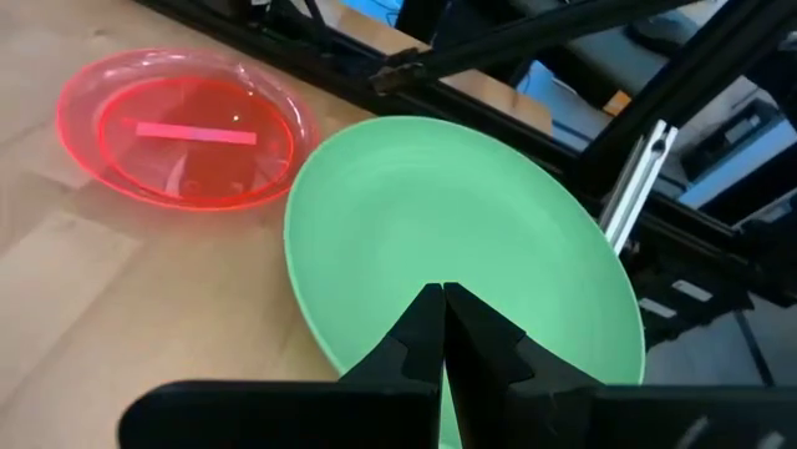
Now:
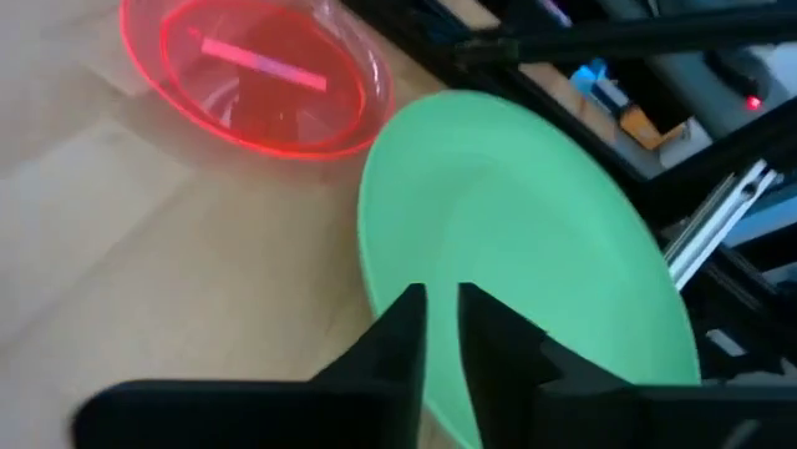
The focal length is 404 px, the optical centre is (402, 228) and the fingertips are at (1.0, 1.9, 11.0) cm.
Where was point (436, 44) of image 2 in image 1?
[354, 79]
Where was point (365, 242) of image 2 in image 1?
[293, 272]
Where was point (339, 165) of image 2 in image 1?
[274, 207]
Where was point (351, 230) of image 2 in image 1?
[283, 262]
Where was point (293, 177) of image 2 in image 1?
[234, 226]
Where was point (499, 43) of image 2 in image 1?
[406, 67]
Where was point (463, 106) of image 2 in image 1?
[380, 130]
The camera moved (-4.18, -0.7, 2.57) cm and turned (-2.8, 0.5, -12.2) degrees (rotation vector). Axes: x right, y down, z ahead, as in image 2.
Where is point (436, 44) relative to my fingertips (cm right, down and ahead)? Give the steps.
Match in image 1: (354, 79)
Lens distortion: small
Without the rotation = (354, 79) rotated by (2.8, -0.5, 12.2) degrees = (385, 49)
Disparity in x = 385 - 436 = -51 px
Pixels from centre = 385 - 402 = -17 px
Depth = (focal length * move right - pixels from centre * move ahead) / disparity = (404 * (-4.18) - (-17) * 2.57) / (-51) = (-1688.72 - (-43.69)) / (-51) = -1645.03 / (-51) = 32.3 cm
Right of the camera = (x - centre x) * depth / focal length = (436 - 402) * 32.3 / 404 = 2.7 cm
Down from the camera = (y - centre y) * depth / focal length = (44 - 228) * 32.3 / 404 = -14.7 cm
Offset = (right, down, depth) - fingertips = (2.7, -14.7, 32.3) - (1.0, 1.9, 11.0) = (1.7, -16.6, 21.3) cm
Between the fingers? no
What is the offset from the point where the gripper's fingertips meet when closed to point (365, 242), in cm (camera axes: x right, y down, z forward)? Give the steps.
Match in image 1: (293, 272)
Lens distortion: small
Without the rotation = (293, 272) rotated by (2.8, -0.5, 12.2) degrees = (285, 228)
Disparity in x = 285 - 365 = -80 px
Pixels from centre = 285 - 402 = -117 px
Depth = (focal length * move right - pixels from centre * move ahead) / disparity = (404 * (-4.18) - (-117) * 2.57) / (-80) = (-1688.72 - (-300.69)) / (-80) = -1388.03 / (-80) = 17.4 cm
Right of the camera = (x - centre x) * depth / focal length = (365 - 402) * 17.4 / 404 = -1.6 cm
Down from the camera = (y - centre y) * depth / focal length = (242 - 228) * 17.4 / 404 = 0.6 cm
Offset = (right, down, depth) - fingertips = (-1.6, 0.6, 17.4) - (1.0, 1.9, 11.0) = (-2.6, -1.3, 6.4) cm
Between the fingers? no
